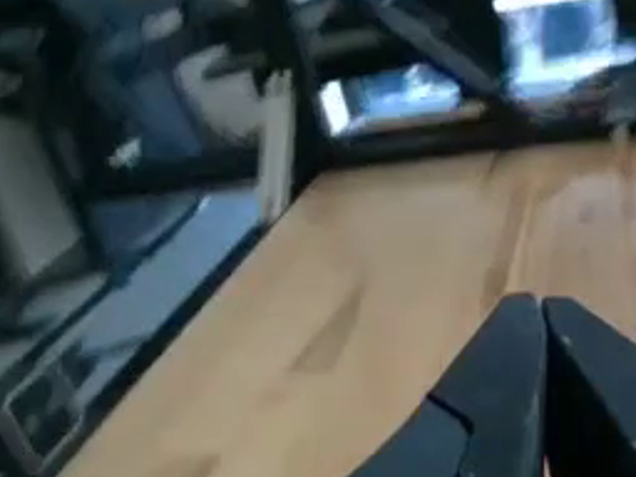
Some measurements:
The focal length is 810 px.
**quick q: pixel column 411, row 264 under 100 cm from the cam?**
Yes

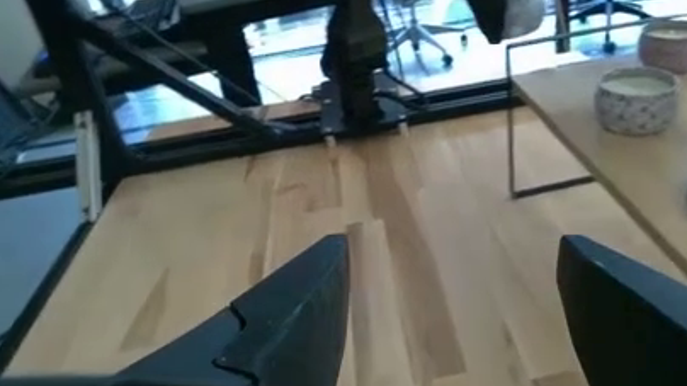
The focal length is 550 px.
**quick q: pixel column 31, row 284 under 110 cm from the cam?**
Yes

